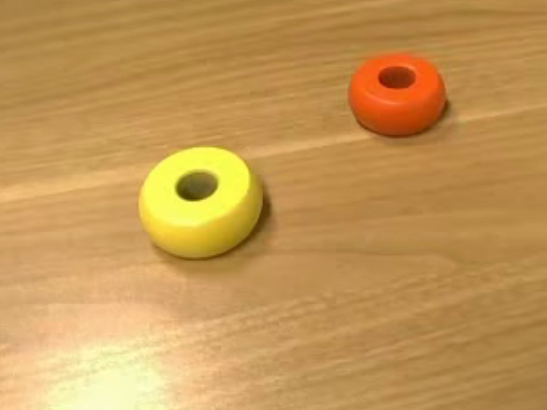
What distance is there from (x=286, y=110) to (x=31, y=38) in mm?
168

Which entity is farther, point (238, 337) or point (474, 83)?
point (474, 83)

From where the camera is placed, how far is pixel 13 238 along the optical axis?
11.64 inches

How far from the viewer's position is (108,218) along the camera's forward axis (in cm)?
29.8

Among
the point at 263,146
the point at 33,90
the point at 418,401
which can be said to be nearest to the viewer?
the point at 418,401

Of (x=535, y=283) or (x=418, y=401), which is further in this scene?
(x=535, y=283)

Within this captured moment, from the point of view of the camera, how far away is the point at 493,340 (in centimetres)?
24.0

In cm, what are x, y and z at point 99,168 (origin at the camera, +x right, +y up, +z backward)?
(-7.8, 1.7, -32.0)

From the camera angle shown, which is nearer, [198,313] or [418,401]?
[418,401]

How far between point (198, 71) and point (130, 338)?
15.8 centimetres

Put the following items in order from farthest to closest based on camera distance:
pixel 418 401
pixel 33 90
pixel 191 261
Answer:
pixel 33 90
pixel 191 261
pixel 418 401

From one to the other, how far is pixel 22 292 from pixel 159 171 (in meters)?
0.069

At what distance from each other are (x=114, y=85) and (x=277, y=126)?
94mm

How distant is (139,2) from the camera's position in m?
0.417

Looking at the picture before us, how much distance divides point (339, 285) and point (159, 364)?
69 millimetres

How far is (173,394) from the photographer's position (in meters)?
0.240

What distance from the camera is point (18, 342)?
26.1 cm

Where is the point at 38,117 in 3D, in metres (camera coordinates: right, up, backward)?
(-0.116, 0.044, -0.350)

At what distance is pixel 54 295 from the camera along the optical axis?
27.4 cm

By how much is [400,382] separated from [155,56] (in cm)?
22.4

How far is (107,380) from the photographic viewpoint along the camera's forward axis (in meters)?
0.246

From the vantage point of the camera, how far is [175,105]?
13.61 inches

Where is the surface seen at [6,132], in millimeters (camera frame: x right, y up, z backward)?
(-130, 36, -344)
